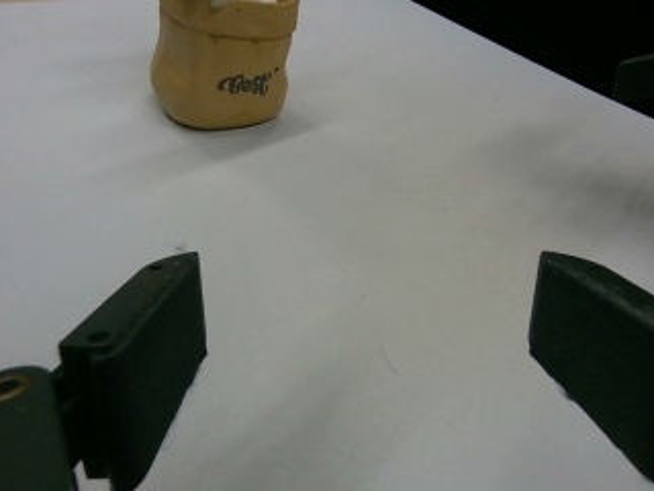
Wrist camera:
In this image, the depth of the bag at (221, 68) is roughly 24.7 cm.
Of the point at (342, 191) and the point at (587, 213), the lower depth value goes to the point at (342, 191).
The vector from the bag at (221, 68) to the point at (330, 127) has a length of 9.1 cm.
The point at (507, 285) has a depth from the camera of 23.5 cm.
The estimated distance from the point at (652, 359) to the point at (342, 191) is 20.6 cm.
